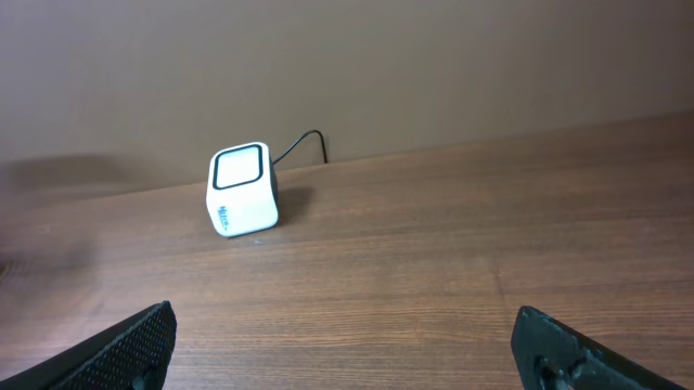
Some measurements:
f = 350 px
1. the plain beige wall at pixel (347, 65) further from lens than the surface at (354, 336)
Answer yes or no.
Yes
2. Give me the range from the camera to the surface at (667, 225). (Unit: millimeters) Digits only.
339
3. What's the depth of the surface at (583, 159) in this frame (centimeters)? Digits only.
47
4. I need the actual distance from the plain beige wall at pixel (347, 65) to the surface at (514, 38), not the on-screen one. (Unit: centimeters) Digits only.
25
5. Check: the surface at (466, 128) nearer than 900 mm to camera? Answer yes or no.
Yes
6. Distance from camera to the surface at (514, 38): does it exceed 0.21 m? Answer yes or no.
Yes
